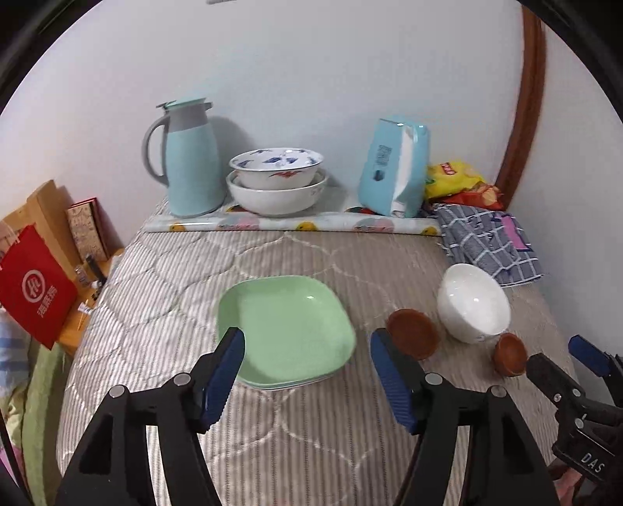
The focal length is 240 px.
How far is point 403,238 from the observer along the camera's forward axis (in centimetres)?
44.0

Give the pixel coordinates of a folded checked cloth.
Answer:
(487, 241)

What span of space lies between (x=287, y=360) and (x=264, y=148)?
1.531ft

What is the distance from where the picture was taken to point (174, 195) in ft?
1.365

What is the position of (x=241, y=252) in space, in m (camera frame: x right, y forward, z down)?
(-0.111, 0.392, -0.031)

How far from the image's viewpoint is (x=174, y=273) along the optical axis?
0.349 metres

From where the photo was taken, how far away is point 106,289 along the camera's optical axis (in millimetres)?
312

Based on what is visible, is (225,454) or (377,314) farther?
(377,314)

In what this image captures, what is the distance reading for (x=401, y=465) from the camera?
17.6 centimetres

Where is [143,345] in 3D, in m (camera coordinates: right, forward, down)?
(-0.223, 0.257, 0.101)

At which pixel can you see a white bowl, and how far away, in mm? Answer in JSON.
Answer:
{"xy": [472, 301], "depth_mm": 306}

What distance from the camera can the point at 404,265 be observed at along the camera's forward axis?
38.9 centimetres

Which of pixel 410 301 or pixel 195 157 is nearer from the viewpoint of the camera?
pixel 410 301

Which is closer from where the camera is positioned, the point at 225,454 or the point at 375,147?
the point at 225,454

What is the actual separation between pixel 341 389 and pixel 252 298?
0.511 feet

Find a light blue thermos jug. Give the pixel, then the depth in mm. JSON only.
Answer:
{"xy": [190, 159], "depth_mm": 378}

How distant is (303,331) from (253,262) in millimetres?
151

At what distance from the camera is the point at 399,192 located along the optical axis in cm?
41.1

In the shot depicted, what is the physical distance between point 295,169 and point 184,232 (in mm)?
246

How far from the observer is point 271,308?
29.8cm
